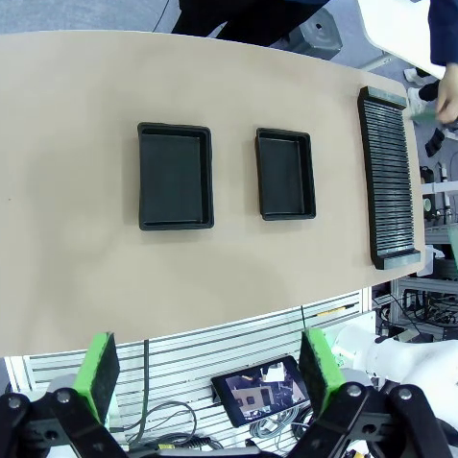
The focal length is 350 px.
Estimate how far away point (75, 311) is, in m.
0.567
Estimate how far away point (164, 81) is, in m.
0.625
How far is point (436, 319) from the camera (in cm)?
179.7
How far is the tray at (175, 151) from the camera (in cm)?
64.5
